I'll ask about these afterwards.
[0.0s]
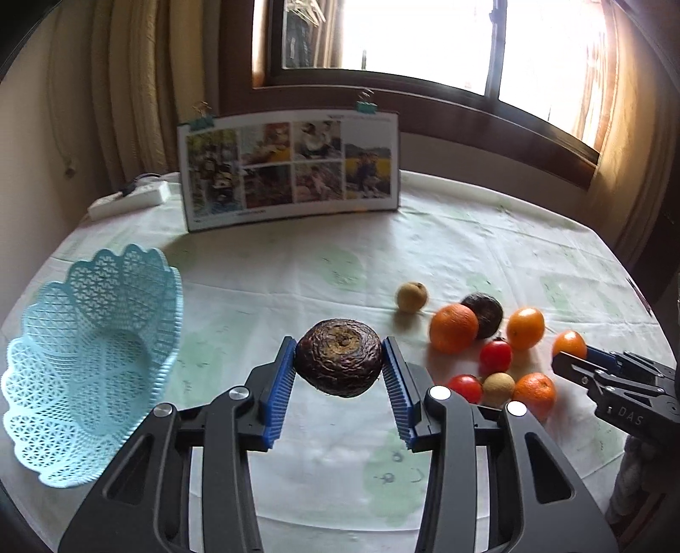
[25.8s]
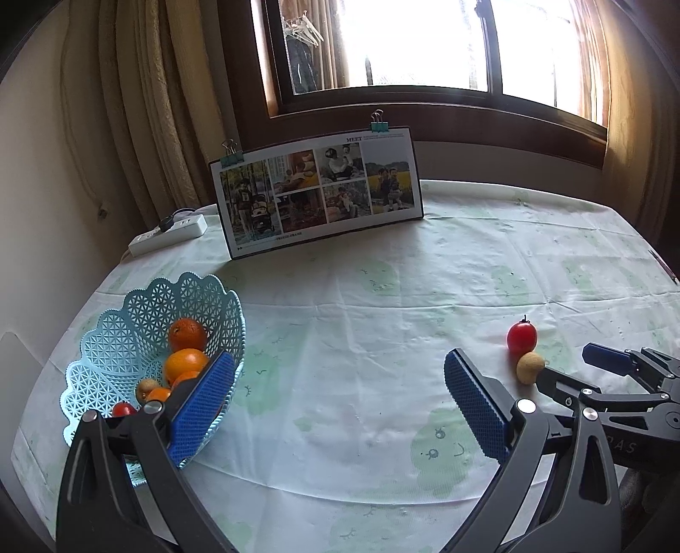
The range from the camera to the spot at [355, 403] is 175 mm.
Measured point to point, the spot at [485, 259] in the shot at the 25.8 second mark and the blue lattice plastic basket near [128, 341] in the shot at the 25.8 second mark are 430 mm apart.
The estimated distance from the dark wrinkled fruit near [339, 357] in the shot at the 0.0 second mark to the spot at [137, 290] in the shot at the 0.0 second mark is 200 mm.
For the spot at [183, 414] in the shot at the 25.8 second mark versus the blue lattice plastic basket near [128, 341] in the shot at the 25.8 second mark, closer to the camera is the spot at [183, 414] in the shot at the 25.8 second mark.
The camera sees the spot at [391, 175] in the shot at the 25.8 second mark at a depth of 351 mm.
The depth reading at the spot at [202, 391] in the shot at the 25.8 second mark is 78 mm.
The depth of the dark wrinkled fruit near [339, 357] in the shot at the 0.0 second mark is 104 mm.
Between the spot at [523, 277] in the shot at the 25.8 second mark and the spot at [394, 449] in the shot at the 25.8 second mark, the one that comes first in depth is the spot at [394, 449] in the shot at the 25.8 second mark.
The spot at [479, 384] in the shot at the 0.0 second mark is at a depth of 148 mm.
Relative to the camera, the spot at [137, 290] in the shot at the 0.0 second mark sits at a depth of 185 mm.
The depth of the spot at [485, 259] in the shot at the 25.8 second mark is 285 mm.
